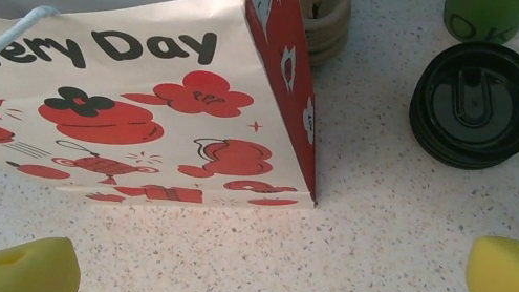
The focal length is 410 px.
<question>Please estimate how far the takeout coffee seen at (476, 103) lies ahead of the gripper tips along its pointing axis. Tell me briefly.</question>
<answer>Close to 8.6 in.</answer>
<question>How far should the hand move laterally to line up with the takeout coffee seen at (476, 103)? Tell me briefly.</question>
<answer>6.4 in to the right or so.</answer>
